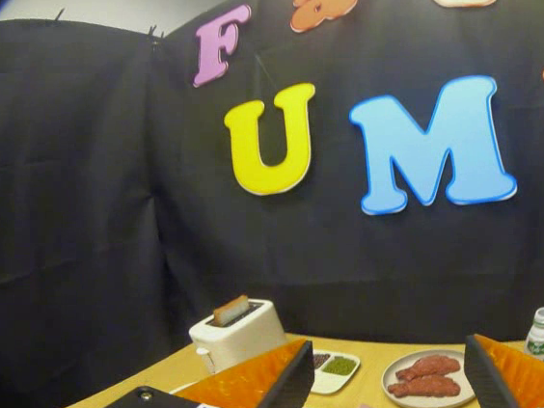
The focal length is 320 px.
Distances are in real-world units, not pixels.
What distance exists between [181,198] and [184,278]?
1.061 ft

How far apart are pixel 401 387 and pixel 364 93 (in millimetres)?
741

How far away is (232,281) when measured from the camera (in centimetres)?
96.7

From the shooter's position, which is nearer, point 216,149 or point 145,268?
point 216,149

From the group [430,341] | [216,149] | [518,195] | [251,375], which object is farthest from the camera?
[216,149]

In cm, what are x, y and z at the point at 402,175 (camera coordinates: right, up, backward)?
(29.1, 7.8, -66.7)

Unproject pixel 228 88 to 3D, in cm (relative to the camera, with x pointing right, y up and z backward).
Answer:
(-16.8, 41.2, -95.3)

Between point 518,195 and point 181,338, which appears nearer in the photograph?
point 518,195

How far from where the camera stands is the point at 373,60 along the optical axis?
2.268 ft

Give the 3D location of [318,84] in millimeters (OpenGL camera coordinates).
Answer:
(100, 360, -779)

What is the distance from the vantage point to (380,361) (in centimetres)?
57.2

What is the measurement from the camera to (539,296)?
1.513ft

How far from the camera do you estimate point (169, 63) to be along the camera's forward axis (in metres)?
1.122

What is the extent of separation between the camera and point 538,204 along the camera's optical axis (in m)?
0.473

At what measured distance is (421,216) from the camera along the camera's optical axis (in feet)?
2.084

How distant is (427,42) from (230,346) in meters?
0.893

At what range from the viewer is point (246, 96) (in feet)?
2.981

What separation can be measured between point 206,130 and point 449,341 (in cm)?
97.9

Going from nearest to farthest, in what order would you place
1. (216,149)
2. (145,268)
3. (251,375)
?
(251,375), (216,149), (145,268)

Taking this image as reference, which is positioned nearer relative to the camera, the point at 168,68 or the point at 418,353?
the point at 418,353

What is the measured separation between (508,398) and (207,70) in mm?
1151

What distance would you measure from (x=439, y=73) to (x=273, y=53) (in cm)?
49.6

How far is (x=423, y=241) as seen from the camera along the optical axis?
24.89 inches
